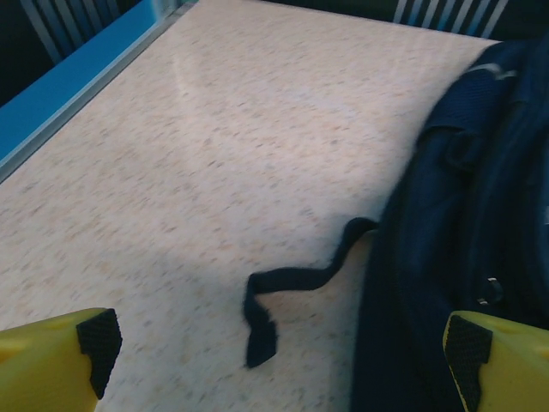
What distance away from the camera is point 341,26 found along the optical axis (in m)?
0.411

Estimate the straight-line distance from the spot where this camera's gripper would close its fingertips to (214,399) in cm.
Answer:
9.4

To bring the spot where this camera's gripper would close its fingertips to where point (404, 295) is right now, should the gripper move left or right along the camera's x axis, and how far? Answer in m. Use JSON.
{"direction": "right", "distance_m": 0.056}

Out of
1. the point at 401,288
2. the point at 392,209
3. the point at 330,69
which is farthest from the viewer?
the point at 330,69

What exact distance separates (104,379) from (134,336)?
95 mm

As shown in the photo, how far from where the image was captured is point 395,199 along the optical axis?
0.201 meters

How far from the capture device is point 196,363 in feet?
0.554

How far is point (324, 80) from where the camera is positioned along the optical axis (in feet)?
1.093

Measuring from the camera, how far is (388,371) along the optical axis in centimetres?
14.6

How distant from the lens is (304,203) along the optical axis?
235 mm

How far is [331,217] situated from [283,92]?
0.492ft

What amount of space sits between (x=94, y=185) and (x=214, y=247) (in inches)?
4.09

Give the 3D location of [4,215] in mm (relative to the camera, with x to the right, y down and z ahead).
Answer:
(-180, 6, 221)

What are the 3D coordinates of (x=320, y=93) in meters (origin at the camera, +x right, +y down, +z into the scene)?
(0.044, -0.106, 0.318)

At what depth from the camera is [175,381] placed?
0.536 ft

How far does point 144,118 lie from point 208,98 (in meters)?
0.060

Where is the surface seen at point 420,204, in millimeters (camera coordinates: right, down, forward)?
(79, 0, 180)

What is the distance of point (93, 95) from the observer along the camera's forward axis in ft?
1.008

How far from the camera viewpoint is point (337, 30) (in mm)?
403

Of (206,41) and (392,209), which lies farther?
(206,41)

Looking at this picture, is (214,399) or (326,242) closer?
(214,399)

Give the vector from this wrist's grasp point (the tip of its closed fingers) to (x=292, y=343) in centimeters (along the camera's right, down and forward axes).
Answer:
(0.9, 3.9, 8.4)

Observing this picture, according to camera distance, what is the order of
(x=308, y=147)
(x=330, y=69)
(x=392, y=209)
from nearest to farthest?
(x=392, y=209), (x=308, y=147), (x=330, y=69)

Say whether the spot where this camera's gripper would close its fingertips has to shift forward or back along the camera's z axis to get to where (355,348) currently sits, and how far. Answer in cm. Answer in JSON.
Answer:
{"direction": "forward", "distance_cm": 6.9}

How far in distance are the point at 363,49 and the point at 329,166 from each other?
197 millimetres

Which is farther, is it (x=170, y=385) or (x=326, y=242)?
(x=326, y=242)

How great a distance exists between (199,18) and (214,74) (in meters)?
0.132
